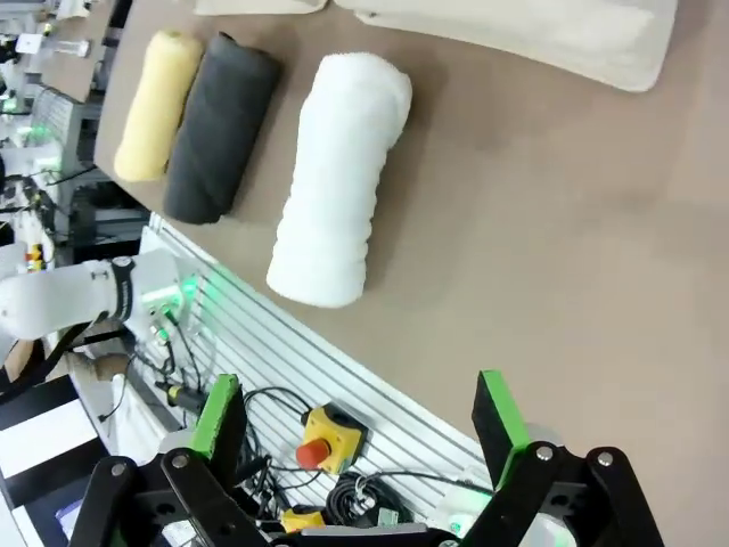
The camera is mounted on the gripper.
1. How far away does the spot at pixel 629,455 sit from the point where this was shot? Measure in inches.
I'd say 10.8 inches.
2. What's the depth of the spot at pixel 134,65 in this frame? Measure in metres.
About 0.604 metres from the camera.
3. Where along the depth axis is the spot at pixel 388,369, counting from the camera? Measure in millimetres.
The depth is 392 millimetres.
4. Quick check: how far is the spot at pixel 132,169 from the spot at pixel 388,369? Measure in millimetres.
Somewhere around 439 millimetres.
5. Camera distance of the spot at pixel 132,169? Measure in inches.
Estimated at 19.9 inches.
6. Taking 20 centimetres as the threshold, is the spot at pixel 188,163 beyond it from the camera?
yes
